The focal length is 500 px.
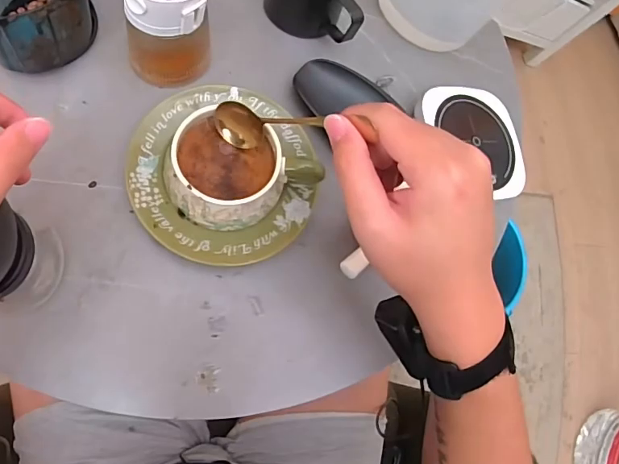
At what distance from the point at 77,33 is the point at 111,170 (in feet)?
0.48

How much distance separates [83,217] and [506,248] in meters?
0.88

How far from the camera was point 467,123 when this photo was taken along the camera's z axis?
479mm

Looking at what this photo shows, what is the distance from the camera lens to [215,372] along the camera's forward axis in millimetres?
409

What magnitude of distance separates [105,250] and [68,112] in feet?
0.46

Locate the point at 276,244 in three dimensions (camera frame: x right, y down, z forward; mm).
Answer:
(-28, 11, 418)

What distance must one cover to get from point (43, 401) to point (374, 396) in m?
0.42

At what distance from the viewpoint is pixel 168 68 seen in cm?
42.9

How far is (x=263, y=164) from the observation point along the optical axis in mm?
391

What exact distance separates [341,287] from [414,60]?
0.27 m

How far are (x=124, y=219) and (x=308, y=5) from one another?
28.2 centimetres

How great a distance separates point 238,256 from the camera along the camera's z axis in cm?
40.6

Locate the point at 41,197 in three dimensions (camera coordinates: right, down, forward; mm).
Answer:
(-238, -39, 403)

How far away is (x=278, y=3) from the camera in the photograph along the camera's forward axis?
0.47m

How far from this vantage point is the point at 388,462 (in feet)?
2.26

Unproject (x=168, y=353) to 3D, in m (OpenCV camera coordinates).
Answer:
(-0.120, 0.104, 0.403)

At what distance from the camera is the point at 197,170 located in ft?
1.33

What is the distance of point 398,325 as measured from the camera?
0.35m
